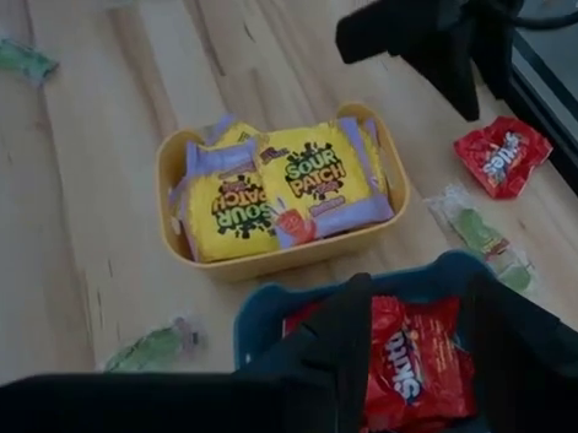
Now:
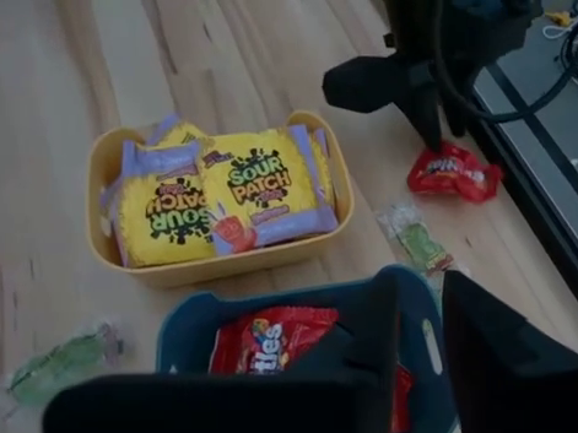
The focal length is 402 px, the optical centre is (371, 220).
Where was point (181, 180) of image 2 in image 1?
[241, 178]
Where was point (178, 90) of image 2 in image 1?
[227, 91]
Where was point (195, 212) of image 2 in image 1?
[257, 208]
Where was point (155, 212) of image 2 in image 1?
[220, 209]
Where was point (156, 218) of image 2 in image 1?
[221, 215]
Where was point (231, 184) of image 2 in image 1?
[288, 179]
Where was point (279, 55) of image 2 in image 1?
[320, 50]
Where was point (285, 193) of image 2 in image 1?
[340, 184]
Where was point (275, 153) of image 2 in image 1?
[328, 146]
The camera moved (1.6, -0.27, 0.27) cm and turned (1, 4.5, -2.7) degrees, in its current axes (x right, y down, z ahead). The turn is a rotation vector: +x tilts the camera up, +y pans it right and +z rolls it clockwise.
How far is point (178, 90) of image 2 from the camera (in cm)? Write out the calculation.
Match in image 1: (227, 91)
Lens distortion: small
Corrected for the turn = (227, 91) rotated by (-1, -4.5, 2.7) degrees = (198, 87)
Parallax in x = 198 − 178 = 20 px
Pixels from centre = 198 − 371 = -173 px
Depth = (focal length × move right − pixels from centre × move ahead) / parallax = (402 × 1.6 − (-173) × 0.27) / 20 = (643.2 − (-46.71)) / 20 = 689.91 / 20 = 34.5 cm
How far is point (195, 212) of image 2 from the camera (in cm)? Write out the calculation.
Match in image 1: (257, 208)
Lens distortion: small
Corrected for the turn = (257, 208) rotated by (-1, -4.5, 2.7) degrees = (223, 209)
Parallax in x = 223 − 195 = 28 px
Pixels from centre = 223 − 371 = -148 px
Depth = (focal length × move right − pixels from centre × move ahead) / parallax = (402 × 1.6 − (-148) × 0.27) / 28 = (643.2 − (-39.96)) / 28 = 683.16 / 28 = 24.4 cm
